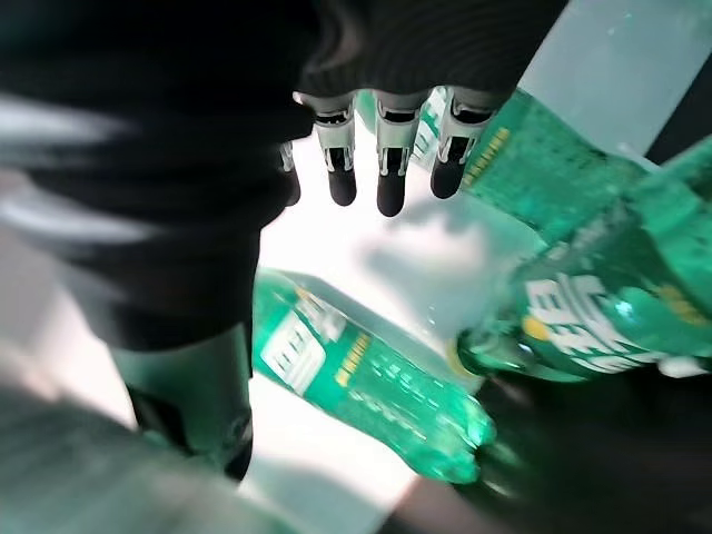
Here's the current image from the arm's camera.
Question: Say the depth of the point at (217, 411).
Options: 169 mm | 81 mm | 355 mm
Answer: 81 mm

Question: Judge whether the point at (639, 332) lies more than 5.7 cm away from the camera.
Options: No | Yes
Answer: Yes

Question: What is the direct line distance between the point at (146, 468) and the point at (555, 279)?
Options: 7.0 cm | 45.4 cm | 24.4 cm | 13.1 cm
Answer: 13.1 cm

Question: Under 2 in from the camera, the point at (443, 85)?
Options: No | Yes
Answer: No

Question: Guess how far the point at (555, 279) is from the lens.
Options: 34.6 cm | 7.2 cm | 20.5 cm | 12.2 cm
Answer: 12.2 cm

